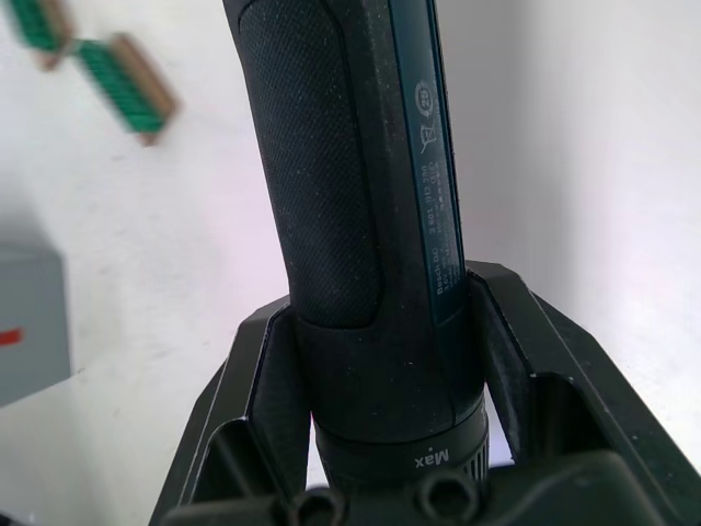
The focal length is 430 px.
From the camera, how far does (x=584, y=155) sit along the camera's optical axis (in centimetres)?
12.3

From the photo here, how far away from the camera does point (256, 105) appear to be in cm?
7.3

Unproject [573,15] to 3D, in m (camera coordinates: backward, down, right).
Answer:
(-0.119, -0.069, 0.063)

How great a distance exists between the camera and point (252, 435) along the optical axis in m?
0.06

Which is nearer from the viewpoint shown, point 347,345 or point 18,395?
point 347,345

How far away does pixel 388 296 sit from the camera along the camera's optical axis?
7.3cm

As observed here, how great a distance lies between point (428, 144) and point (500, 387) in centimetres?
4.2

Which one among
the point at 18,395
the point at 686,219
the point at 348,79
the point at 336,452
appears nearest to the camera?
the point at 348,79

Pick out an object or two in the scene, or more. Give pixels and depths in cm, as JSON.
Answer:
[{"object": "grey box", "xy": [27, 318], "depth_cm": 22.1}]

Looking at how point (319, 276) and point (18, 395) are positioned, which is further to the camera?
point (18, 395)

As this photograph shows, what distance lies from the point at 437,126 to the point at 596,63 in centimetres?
8.0

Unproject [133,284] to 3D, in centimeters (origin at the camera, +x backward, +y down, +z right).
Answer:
(-20.3, 1.2, -10.3)

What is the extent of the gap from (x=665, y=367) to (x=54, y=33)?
27.7 cm

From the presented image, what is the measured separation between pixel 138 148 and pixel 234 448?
0.17 meters

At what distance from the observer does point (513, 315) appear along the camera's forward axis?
6.9 cm

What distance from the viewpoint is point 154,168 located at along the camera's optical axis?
0.19 meters

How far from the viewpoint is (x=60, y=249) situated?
221 millimetres

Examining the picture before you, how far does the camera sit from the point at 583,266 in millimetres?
127
